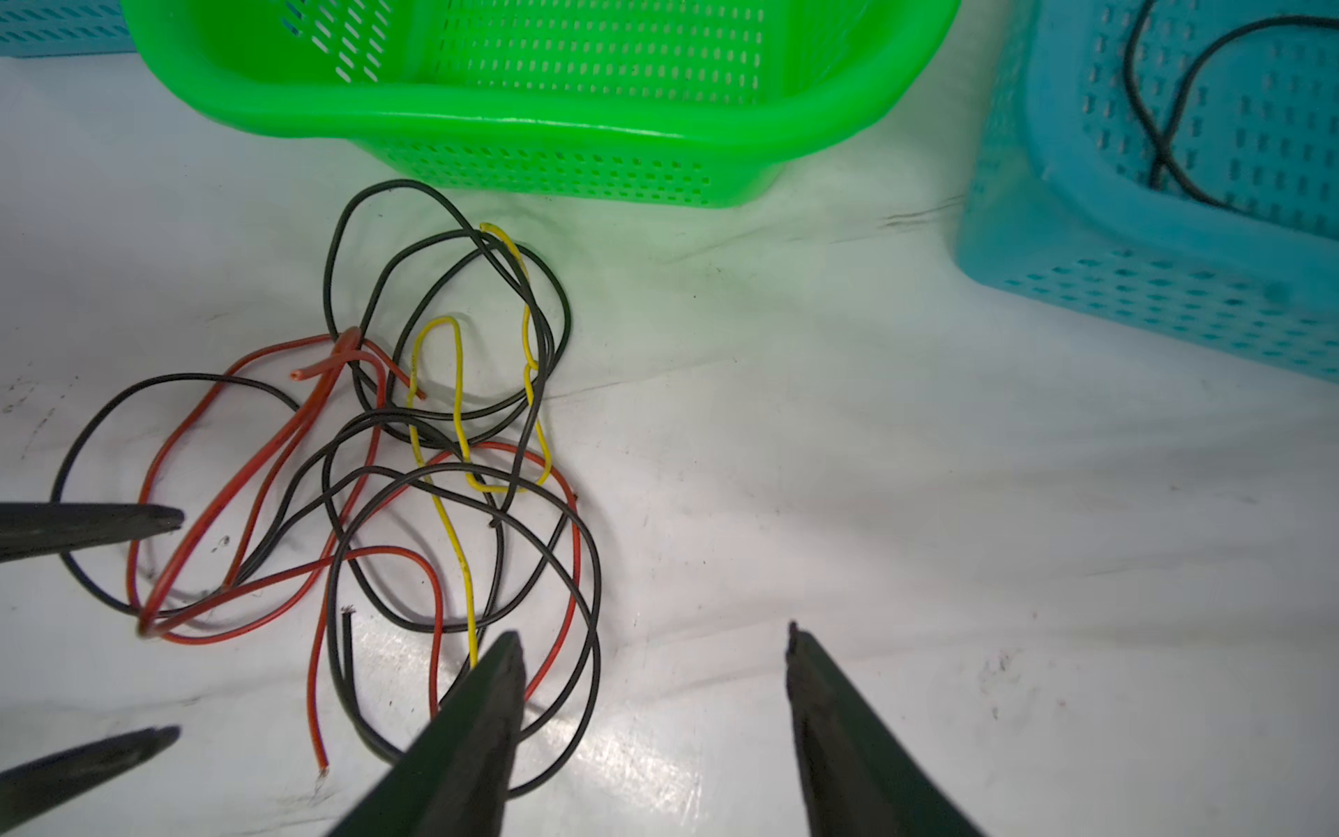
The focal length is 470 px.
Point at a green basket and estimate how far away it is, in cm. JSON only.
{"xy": [778, 79], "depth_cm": 22.5}
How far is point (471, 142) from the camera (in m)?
0.144
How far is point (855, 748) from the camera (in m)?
0.066
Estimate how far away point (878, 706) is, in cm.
19.3
